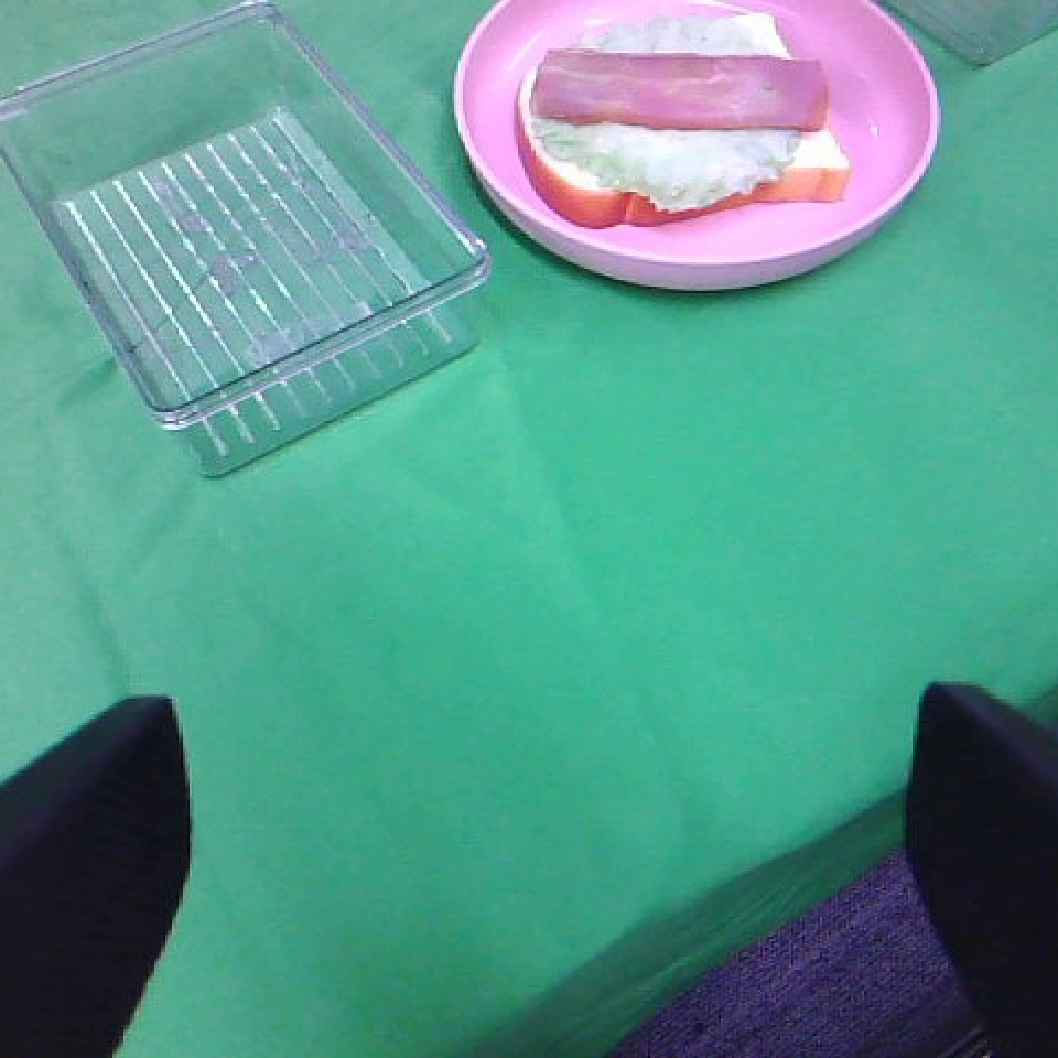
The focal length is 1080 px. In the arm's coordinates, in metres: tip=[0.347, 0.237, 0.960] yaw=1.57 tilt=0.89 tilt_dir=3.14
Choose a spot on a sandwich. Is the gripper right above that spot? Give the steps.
Sandwich: pixel (668, 120)
Going straight down, the gripper lands at: (526, 985)
Gap right in the picture: about 0.058 m
Gap up in the picture: about 0.336 m
Picture right, in the arm's axes = (cos(yaw), sin(yaw)) = (cos(1.57), sin(1.57)) = (0.001, 1.000)
Picture up, in the arm's axes = (-sin(yaw), cos(yaw)) = (-1.000, 0.001)
Move = gap right * picture right + gap up * picture up = 0.058 * (0.001, 1.000) + 0.336 * (-1.000, 0.001) = (-0.336, 0.058) m
Target = tip + move = (0.347, 0.237) + (-0.336, 0.058) = (0.011, 0.295) m
Length of the move = sqrt((-0.336)^2 + 0.058^2) = 0.341 m
Lined up (within 0.02 m)? 0.341 >= 0.02, so no
